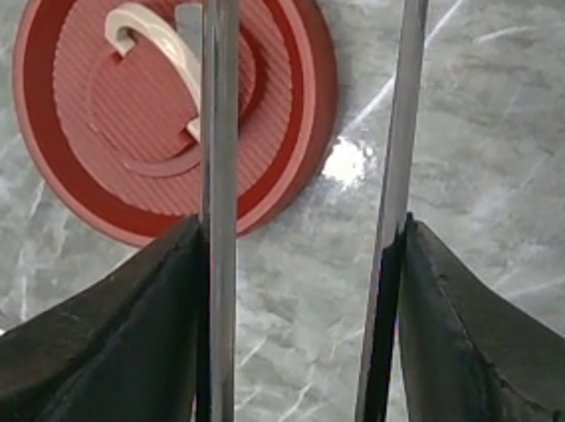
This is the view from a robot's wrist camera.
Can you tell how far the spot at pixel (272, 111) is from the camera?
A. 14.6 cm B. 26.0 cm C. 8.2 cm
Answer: B
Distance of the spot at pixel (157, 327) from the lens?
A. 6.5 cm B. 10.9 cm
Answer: B
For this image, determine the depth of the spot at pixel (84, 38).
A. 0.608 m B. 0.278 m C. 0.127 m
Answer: B
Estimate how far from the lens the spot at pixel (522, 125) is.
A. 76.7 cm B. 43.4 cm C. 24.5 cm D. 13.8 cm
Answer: C
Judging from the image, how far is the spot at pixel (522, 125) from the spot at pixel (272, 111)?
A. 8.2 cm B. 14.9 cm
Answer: A
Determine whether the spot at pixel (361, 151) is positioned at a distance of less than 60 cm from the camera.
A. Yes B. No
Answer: A
